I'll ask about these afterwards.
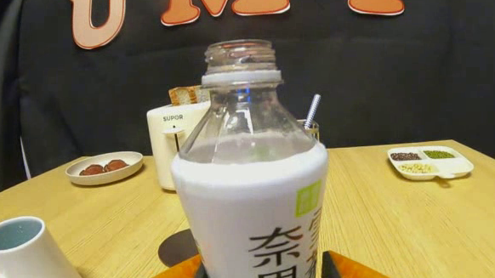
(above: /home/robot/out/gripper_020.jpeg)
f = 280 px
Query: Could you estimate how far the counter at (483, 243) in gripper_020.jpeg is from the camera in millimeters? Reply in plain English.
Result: The range from the camera to the counter at (483, 243) in gripper_020.jpeg is 209 millimetres.
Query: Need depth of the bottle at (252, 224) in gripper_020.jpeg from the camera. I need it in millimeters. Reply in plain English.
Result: The bottle at (252, 224) in gripper_020.jpeg lies at roughly 89 millimetres from the camera.
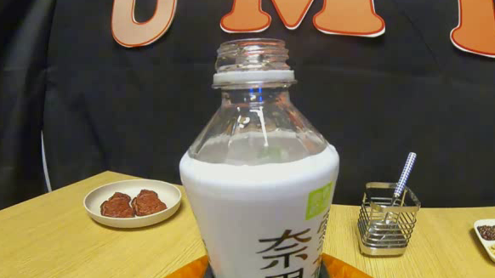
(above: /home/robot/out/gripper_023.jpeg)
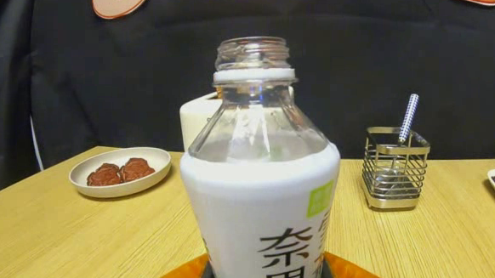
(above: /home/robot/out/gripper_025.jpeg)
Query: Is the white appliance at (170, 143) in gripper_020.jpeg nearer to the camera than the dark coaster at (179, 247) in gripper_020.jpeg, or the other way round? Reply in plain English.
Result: Of the dark coaster at (179, 247) in gripper_020.jpeg and the white appliance at (170, 143) in gripper_020.jpeg, nearest the camera position is the dark coaster.
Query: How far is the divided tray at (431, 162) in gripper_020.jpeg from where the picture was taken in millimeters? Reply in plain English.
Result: The estimated depth of the divided tray at (431, 162) in gripper_020.jpeg from the camera is 412 millimetres.
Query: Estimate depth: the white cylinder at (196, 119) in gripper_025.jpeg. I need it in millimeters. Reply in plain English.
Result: Looking through the camera, the white cylinder at (196, 119) in gripper_025.jpeg is about 289 millimetres away.
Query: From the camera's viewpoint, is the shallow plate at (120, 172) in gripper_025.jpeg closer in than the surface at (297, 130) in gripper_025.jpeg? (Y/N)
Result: N.
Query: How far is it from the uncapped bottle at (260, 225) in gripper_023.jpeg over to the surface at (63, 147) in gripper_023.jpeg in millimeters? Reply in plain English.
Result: The distance separating the uncapped bottle at (260, 225) in gripper_023.jpeg and the surface at (63, 147) in gripper_023.jpeg is roughly 1010 millimetres.
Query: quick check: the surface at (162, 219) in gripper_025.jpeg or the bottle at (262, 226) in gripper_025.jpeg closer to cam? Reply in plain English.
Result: Between the bottle at (262, 226) in gripper_025.jpeg and the surface at (162, 219) in gripper_025.jpeg, the nearer to the camera turns out to be the bottle at (262, 226) in gripper_025.jpeg.
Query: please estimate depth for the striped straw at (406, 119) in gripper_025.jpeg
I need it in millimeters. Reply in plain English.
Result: The camera is separated from the striped straw at (406, 119) in gripper_025.jpeg by 340 millimetres.
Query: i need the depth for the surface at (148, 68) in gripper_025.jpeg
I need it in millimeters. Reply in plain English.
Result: The surface at (148, 68) in gripper_025.jpeg is at a depth of 611 millimetres.
